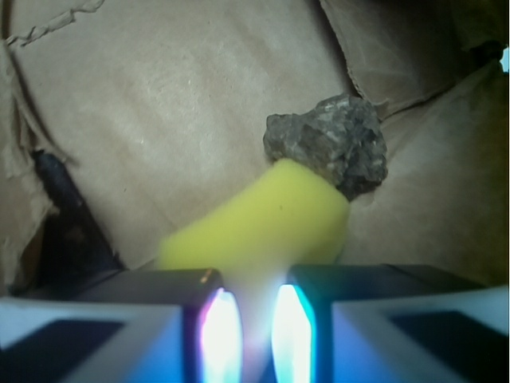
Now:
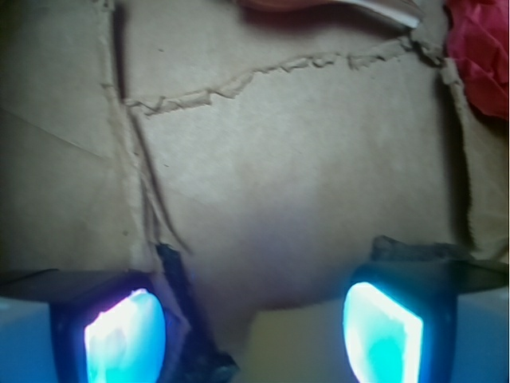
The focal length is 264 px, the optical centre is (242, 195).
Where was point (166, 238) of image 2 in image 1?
[43, 146]
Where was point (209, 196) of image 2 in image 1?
[85, 104]
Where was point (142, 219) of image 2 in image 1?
[11, 126]
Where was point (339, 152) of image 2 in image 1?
[209, 39]
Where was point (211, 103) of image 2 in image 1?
[75, 20]
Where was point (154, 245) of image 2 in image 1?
[27, 150]
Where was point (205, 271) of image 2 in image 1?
[94, 181]
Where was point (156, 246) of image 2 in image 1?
[30, 152]
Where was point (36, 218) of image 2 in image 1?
out of view
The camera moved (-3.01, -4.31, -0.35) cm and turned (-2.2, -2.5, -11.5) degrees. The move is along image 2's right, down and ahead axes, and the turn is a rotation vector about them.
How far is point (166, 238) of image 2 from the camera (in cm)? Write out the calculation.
Same point in image 1: (43, 146)
Lens distortion: too large to triangulate
Estimated depth ≈ 8.3 cm
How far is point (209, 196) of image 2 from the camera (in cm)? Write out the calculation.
Same point in image 1: (85, 104)
Lens distortion: too large to triangulate
Estimated depth ≈ 8.8 cm
